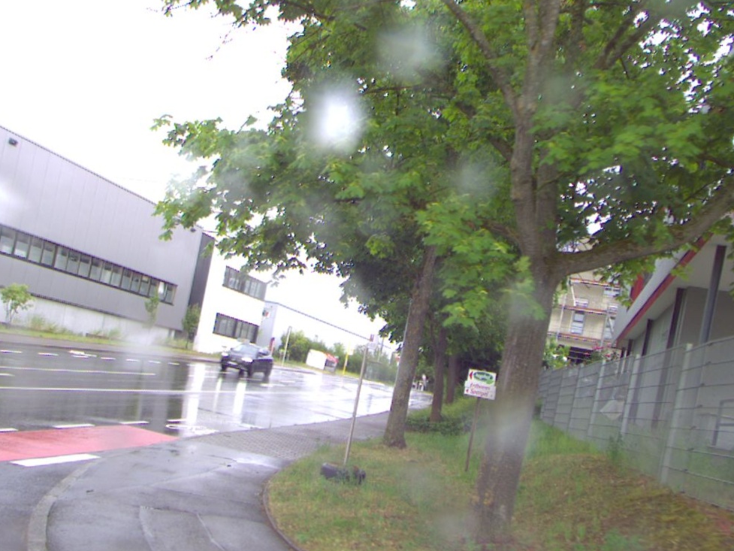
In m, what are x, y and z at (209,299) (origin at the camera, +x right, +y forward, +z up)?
(-12.31, 57.22, -1.79)

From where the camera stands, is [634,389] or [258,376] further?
[258,376]

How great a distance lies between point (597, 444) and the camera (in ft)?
39.8

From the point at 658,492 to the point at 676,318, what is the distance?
1203 cm

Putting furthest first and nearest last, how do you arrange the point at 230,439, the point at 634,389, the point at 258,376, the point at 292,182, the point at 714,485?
the point at 258,376
the point at 230,439
the point at 634,389
the point at 714,485
the point at 292,182

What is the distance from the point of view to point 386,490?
8942mm

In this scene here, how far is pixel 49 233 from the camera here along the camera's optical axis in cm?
3965

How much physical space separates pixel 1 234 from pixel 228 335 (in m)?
26.1

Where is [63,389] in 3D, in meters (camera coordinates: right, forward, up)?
(-7.09, 16.65, -2.53)

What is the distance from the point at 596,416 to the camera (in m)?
12.7

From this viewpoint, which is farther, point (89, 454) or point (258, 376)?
point (258, 376)

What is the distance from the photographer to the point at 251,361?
40203 mm

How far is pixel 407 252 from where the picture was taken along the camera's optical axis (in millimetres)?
15968

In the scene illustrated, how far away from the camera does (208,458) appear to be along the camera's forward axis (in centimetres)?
1009

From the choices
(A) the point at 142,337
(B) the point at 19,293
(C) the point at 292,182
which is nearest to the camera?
(C) the point at 292,182

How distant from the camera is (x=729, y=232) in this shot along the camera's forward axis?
8166 millimetres

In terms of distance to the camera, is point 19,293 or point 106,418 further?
point 19,293

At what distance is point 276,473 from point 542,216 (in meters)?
5.16

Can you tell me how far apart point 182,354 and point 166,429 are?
31.5m

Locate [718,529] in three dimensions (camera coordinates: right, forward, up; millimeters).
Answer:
(2741, 5836, -1916)

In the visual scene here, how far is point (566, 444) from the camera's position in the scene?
12.6m

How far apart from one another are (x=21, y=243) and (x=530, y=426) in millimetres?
39299

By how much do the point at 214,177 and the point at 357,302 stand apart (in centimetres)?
1100
